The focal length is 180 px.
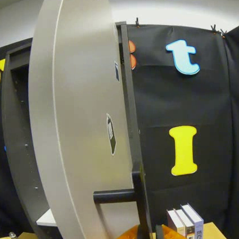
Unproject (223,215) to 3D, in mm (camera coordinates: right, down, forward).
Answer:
(700, 738, 950)

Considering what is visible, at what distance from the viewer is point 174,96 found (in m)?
0.978

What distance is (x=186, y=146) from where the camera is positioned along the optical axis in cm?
96.4

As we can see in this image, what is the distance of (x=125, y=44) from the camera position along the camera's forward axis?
423 mm

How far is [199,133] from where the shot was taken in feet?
3.192

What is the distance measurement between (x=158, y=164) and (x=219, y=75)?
2.393 ft

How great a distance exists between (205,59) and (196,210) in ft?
3.592

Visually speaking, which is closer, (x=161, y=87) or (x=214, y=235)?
(x=214, y=235)

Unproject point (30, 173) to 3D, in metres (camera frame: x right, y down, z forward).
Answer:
(-0.286, 0.177, 0.510)

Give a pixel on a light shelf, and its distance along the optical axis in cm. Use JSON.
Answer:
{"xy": [46, 218], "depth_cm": 47.2}

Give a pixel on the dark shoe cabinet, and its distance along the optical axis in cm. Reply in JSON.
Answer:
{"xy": [19, 124], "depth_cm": 51.2}

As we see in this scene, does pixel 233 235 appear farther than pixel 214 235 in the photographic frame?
Yes

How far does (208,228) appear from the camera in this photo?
657 mm

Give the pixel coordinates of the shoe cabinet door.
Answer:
(73, 124)

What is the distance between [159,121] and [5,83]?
75.7cm

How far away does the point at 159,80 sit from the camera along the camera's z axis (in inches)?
38.49

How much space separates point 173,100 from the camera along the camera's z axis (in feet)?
3.202

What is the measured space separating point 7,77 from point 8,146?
0.745 ft

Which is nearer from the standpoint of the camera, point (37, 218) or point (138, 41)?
point (37, 218)

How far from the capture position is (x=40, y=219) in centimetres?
45.9
